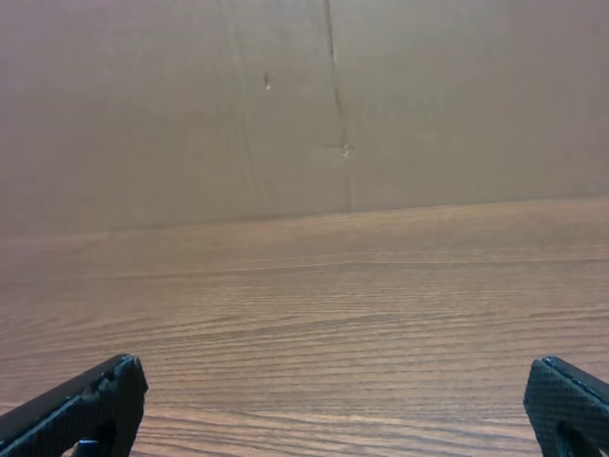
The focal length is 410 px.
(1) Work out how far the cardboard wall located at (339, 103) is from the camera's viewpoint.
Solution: Approx. 58.1 cm
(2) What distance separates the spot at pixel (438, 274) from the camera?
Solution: Approx. 44.6 cm
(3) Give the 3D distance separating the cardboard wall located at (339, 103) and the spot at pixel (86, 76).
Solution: Approx. 39.1 cm
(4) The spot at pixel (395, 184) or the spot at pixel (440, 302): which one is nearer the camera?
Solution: The spot at pixel (440, 302)
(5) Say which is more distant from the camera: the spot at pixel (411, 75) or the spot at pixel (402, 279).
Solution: The spot at pixel (411, 75)
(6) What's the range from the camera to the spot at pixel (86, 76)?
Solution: Approx. 64.9 cm
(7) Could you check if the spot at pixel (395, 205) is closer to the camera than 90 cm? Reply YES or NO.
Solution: YES
